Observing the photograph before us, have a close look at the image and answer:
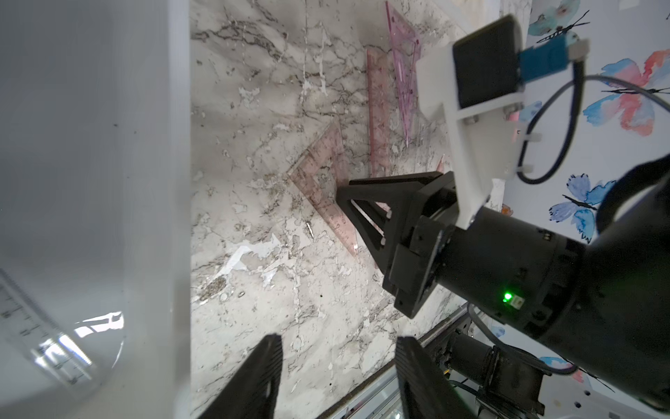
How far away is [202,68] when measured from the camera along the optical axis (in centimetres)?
13.5

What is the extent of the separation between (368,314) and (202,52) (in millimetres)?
264

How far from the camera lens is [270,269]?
18.1 cm

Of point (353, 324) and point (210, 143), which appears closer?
point (210, 143)

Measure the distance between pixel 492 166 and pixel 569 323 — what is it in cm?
7.4

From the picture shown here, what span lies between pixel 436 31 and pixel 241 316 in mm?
357

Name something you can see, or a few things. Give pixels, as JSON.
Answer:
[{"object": "clear ruler", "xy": [32, 320]}]

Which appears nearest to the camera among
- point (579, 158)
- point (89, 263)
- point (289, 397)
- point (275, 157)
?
point (89, 263)

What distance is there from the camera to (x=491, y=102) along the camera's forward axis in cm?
10.7

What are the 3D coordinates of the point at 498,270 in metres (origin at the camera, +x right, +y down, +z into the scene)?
(0.080, 0.026, 0.116)

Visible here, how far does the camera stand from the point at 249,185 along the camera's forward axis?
0.162 meters

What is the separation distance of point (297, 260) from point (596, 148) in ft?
2.235

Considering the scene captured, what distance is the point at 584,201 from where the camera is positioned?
520 mm

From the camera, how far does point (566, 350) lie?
0.343 feet

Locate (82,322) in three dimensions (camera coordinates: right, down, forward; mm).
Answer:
(-127, 50, 116)

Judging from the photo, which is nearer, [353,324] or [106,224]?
[106,224]

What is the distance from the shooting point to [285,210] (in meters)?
0.183

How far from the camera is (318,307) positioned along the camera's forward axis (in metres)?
0.219
